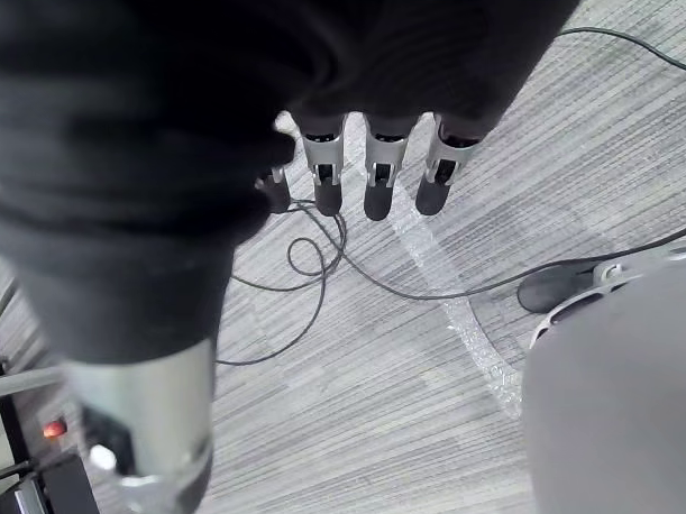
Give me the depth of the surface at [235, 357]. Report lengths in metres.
The camera is 0.802 metres from the surface at [235, 357].
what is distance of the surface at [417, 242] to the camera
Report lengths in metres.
Roughly 0.610 metres.
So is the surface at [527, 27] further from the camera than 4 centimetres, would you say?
Yep.
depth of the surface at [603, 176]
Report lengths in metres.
Estimated at 0.506 metres.
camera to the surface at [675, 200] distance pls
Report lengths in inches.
18.7 inches, roughly.
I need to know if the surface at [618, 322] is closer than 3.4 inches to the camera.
Nope.
